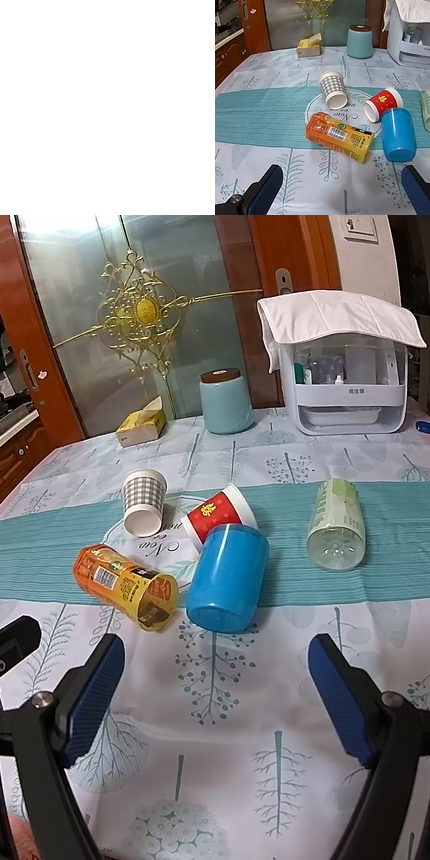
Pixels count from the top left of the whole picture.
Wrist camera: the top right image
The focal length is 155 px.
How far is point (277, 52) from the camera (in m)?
0.698
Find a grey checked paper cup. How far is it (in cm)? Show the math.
Pixel: (333, 90)
Edges: (321, 93), (344, 87)
Apparent size = √((344 - 321)² + (93 - 87)²) = 24 px
Real size ≈ 6.0 cm
Distance from the camera = focal length × real size / apparent size = 155 × 6.0 / 24 = 38.8 cm
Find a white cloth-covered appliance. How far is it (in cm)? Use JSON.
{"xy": [419, 34], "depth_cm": 48.7}
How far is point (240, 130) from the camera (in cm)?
34.6
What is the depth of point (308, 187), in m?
0.262
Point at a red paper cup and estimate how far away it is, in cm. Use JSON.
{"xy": [382, 103], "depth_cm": 33.5}
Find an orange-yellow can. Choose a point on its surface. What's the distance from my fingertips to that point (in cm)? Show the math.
Where the fingertips would meet: at (339, 165), depth ≈ 13.1 cm
Orange-yellow can: at (339, 136), depth ≈ 27.3 cm
Forward = object depth - fingertip depth = 27.3 - 13.1 = 14.2 cm
Right of the fingertips ≈ -0.1 cm
Down from the fingertips ≈ -1.4 cm
Straight-line distance = √(forward² + right² + down²) = √(14.2² + (-0.1)² + (-1.4)²) = 14.3 cm
